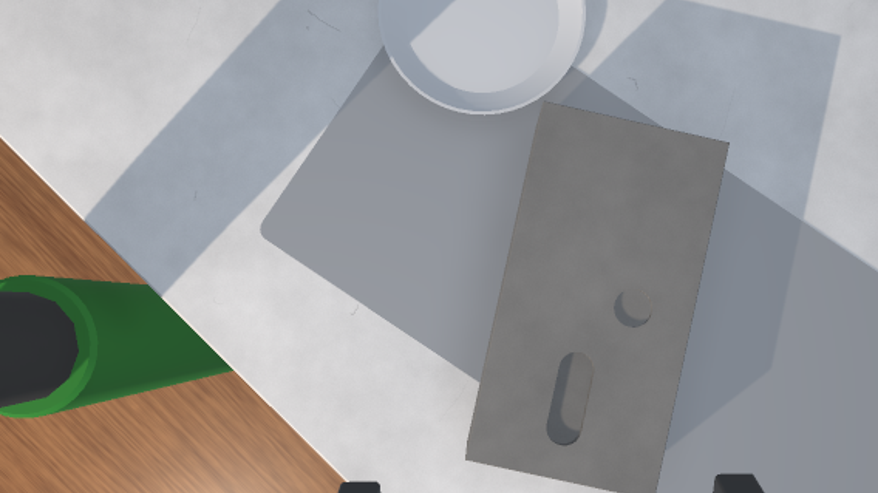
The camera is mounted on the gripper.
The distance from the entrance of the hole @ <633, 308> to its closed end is 0.3 centimeters.
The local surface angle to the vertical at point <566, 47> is 64°.
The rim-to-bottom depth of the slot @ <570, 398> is 0.6 centimeters.
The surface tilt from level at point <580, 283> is 0°.
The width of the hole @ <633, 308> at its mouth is 2.3 centimeters.
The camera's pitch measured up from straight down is 7°.
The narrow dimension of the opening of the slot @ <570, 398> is 2.1 centimeters.
